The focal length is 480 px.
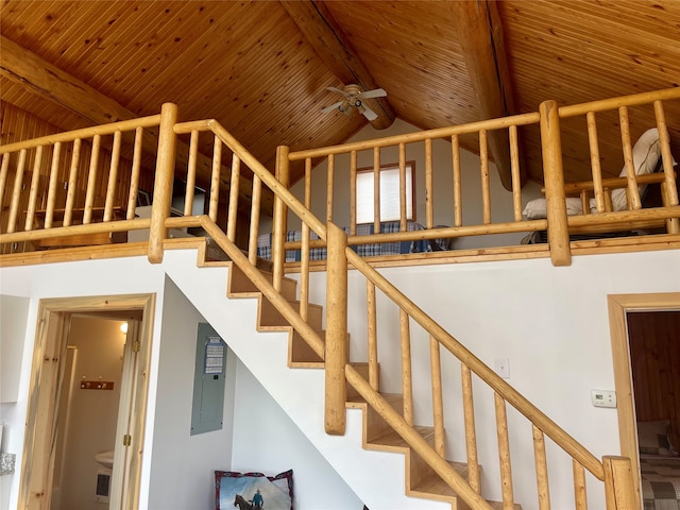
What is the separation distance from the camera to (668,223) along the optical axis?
2721mm

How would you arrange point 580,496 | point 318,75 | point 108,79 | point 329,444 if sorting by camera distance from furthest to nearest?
1. point 318,75
2. point 108,79
3. point 329,444
4. point 580,496

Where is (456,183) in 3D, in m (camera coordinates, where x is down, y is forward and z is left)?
(-0.45, 3.01, -0.72)

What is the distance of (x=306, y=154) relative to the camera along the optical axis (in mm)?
3408

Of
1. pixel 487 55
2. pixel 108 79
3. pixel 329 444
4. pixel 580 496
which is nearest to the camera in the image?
pixel 580 496

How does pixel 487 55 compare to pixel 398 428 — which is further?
pixel 487 55

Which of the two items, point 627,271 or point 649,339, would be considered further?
point 649,339

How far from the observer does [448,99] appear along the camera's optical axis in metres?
5.46

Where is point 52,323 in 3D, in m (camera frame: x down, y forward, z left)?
(0.48, 3.37, 2.00)

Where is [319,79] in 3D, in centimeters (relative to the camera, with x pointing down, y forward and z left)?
(-222, 610, 26)

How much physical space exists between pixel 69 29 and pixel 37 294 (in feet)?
7.30

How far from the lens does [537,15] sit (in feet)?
10.8

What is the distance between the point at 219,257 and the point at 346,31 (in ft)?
10.8

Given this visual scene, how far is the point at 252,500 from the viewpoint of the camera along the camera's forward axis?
3348mm

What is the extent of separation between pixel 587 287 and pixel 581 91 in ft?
6.78

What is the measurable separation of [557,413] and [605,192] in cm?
140

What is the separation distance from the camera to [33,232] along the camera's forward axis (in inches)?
130

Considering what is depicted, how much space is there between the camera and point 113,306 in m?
3.20

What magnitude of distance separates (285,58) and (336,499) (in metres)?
4.45

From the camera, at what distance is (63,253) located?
3.39m

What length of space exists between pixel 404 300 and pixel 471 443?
67 centimetres

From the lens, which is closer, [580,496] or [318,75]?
[580,496]

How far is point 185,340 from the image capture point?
10.7 ft
